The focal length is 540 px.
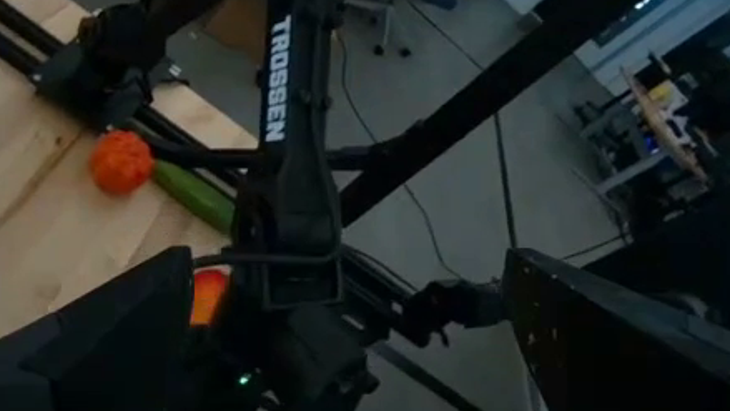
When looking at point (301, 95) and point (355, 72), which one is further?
point (355, 72)

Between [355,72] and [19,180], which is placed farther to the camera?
[355,72]

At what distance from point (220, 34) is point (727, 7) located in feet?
16.359

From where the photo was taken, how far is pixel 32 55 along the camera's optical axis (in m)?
0.645

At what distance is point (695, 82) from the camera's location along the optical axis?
5.201m

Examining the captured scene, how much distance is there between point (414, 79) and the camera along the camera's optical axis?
3.666 metres

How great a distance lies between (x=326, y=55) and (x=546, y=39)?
10.43 inches

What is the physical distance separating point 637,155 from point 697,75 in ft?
3.340

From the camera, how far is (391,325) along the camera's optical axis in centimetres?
87.6

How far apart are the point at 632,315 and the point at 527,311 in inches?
0.92

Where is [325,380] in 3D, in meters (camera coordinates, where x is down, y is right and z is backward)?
(0.109, -0.026, -0.341)

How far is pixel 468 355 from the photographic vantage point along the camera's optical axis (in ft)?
8.495

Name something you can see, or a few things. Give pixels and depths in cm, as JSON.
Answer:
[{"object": "orange", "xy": [117, 162], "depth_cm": 61.6}]

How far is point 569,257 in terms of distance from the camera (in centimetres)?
381.8

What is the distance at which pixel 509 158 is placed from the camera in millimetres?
4075

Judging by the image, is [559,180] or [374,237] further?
[559,180]

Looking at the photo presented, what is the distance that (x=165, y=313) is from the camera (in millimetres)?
88

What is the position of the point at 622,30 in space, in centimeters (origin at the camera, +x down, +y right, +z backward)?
(-177.1, 258.3, -565.0)
